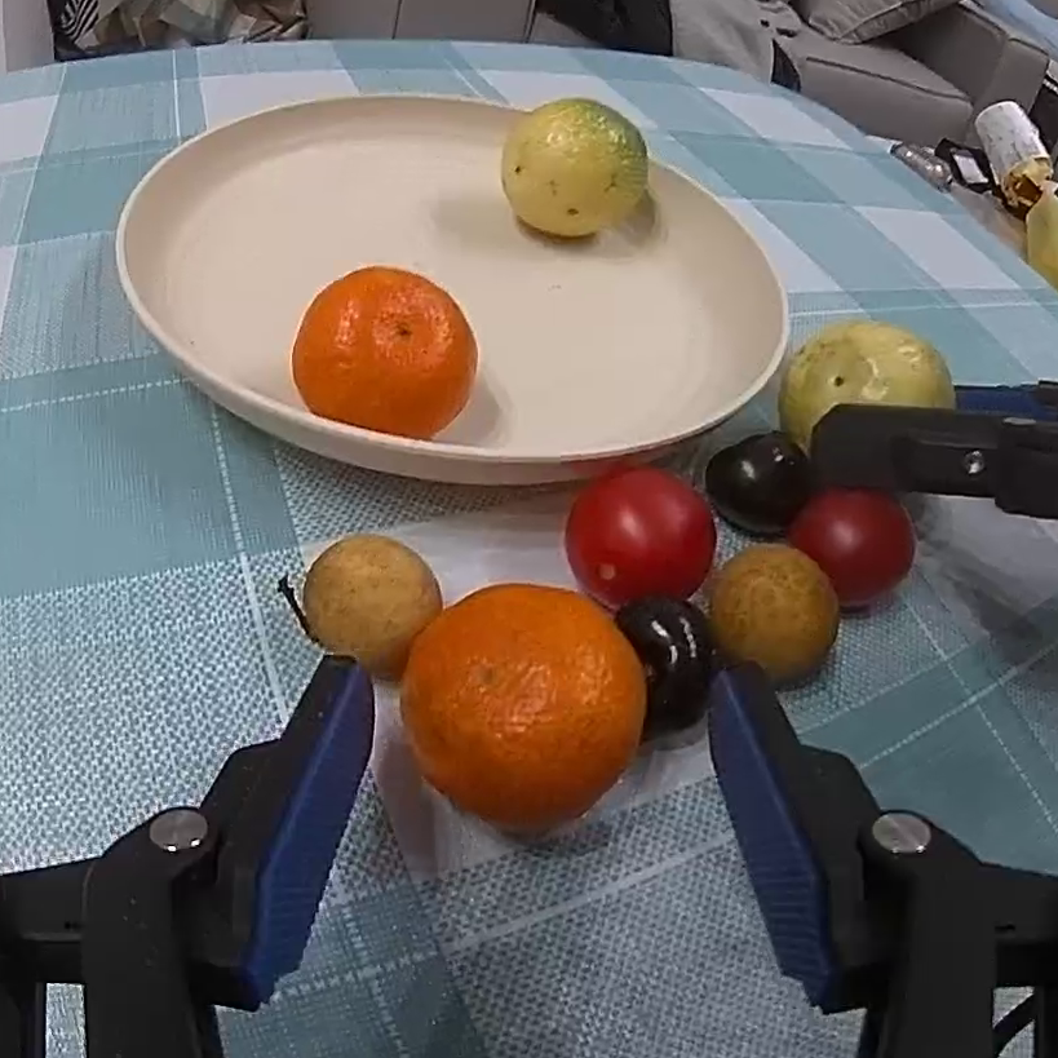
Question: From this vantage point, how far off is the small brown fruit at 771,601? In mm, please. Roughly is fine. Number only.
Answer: 150

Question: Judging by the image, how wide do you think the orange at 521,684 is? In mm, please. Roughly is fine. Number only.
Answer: 39

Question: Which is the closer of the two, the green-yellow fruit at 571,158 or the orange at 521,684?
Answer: orange

